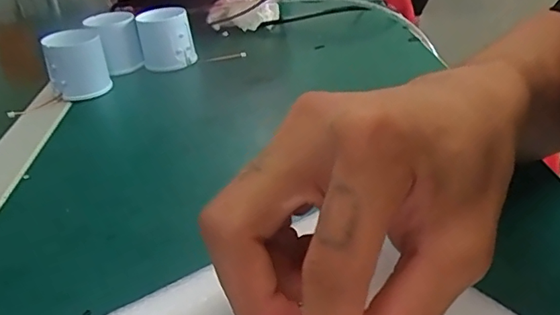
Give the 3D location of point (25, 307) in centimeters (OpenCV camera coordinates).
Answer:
(-12.5, 7.3, 25.4)

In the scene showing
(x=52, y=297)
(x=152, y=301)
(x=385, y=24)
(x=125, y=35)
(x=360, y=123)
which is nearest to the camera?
(x=360, y=123)

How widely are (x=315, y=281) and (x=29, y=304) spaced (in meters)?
0.178

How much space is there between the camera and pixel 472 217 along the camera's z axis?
0.161m

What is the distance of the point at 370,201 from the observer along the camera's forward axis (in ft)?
0.474

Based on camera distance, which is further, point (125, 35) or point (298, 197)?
point (125, 35)

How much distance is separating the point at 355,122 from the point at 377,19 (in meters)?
0.509

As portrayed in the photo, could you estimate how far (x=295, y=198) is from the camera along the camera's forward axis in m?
0.160

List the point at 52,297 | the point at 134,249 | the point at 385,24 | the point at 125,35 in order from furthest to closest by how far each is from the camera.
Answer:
the point at 385,24
the point at 125,35
the point at 134,249
the point at 52,297

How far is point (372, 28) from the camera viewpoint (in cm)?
60.8

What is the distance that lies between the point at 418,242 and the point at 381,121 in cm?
4.2

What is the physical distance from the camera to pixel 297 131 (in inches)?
6.37

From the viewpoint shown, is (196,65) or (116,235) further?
(196,65)

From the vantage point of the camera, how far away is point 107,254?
287mm

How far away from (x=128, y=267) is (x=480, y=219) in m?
0.189

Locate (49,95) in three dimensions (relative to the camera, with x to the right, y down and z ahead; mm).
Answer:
(-216, -58, 485)

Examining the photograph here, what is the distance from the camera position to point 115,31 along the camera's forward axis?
50.2 centimetres

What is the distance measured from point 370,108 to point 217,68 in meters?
0.398

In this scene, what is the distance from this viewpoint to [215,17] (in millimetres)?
601

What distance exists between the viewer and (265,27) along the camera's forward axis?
0.613m

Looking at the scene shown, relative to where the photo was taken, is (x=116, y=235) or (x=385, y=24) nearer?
(x=116, y=235)

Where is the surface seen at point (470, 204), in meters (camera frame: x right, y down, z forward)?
(0.059, 0.015, 0.161)

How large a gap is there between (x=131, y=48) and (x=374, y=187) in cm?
42.7
